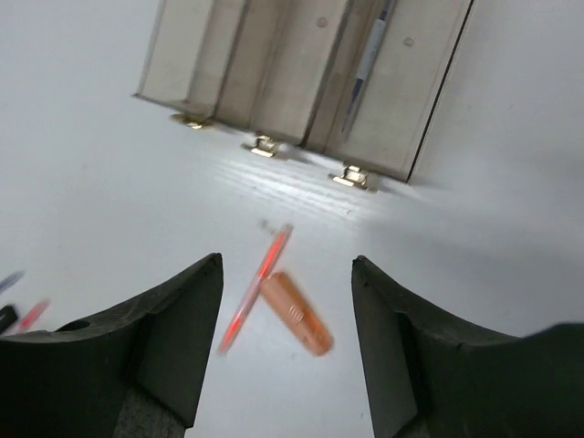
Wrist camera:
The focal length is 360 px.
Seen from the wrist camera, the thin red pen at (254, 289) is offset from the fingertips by 4 centimetres left.
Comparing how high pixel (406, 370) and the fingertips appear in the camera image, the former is lower.
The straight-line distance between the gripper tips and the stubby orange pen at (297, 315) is 18 centimetres.
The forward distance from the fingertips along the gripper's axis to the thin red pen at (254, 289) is 9 centimetres.
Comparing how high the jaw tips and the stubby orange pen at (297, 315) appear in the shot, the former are higher.
